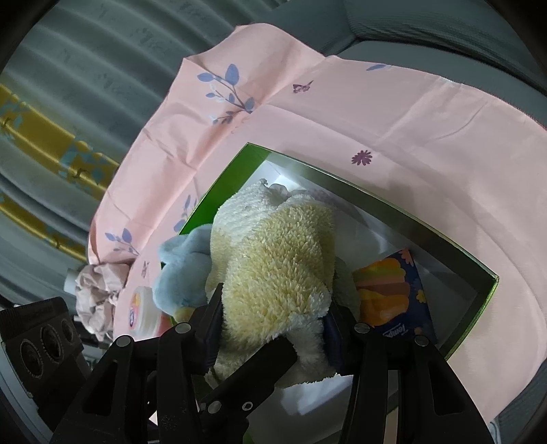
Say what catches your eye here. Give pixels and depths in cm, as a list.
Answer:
- fluffy yellow towel [273,259]: 8.7 cm
- green box [219,186]: 24.9 cm
- tissue pack [389,293]: 11.8 cm

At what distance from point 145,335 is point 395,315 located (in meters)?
0.232

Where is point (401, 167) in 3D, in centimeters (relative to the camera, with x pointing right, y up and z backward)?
(13.3, 6.8, -18.0)

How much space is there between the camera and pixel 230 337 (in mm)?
83

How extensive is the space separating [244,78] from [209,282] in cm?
48.9

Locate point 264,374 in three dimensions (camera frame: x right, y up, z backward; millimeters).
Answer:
(-3, -58, -74)

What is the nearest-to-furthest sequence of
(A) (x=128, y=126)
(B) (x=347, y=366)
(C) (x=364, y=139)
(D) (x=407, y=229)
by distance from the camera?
(B) (x=347, y=366) < (D) (x=407, y=229) < (C) (x=364, y=139) < (A) (x=128, y=126)

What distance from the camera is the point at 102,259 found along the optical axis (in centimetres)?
58.8

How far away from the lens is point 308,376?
0.081 m

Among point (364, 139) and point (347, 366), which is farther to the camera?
point (364, 139)

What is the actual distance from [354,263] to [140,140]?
24.45 inches

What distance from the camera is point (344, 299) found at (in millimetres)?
117

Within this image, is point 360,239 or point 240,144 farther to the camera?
point 240,144

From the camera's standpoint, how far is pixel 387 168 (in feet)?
0.623

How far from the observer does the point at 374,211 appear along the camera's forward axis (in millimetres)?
131

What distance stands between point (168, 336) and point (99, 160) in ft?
3.740

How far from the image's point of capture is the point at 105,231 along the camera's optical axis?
56.2cm

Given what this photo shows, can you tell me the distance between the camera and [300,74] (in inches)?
16.17
